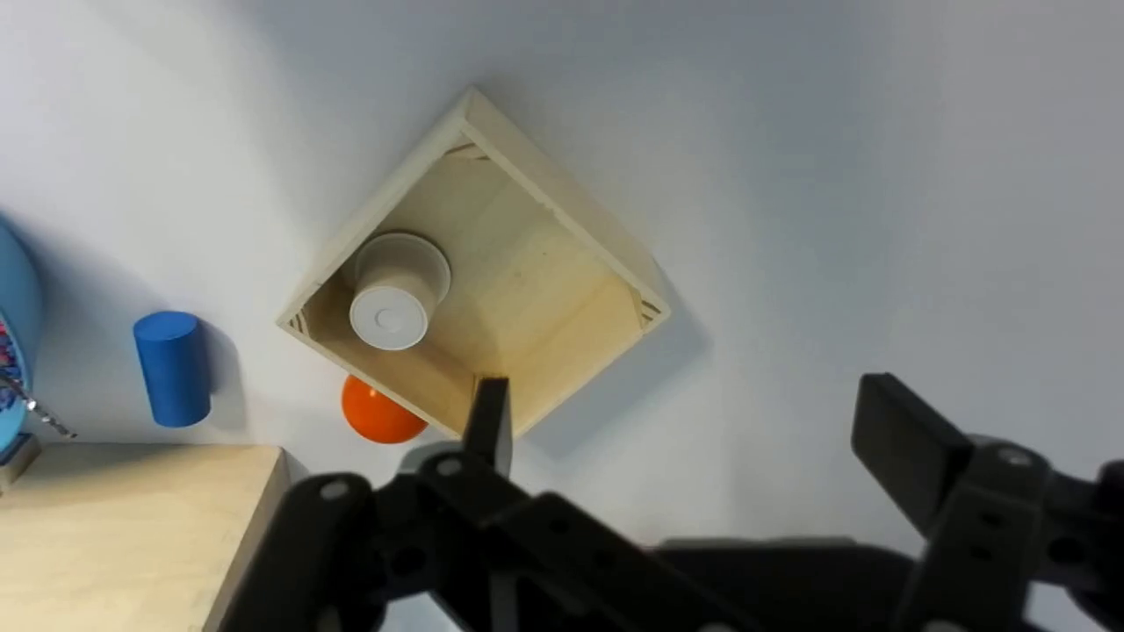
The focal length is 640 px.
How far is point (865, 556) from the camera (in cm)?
9.4
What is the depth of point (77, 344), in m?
0.367
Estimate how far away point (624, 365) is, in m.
0.401
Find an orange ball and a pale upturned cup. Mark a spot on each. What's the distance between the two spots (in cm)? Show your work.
Orange ball: at (379, 412), depth ≈ 34.8 cm
Pale upturned cup: at (388, 316), depth ≈ 30.5 cm
Gap in the image plane ≈ 5.5 cm
Depth gap = 34.8 − 30.5 = 4.3 cm
Distance = √(gap in the image plane² + depth gap²) = √(5.5² + 4.3²) = 7.0 cm
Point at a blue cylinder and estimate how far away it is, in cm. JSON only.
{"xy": [173, 368], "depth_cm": 34.5}
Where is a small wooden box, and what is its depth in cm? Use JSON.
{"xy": [572, 202], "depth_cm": 28.9}
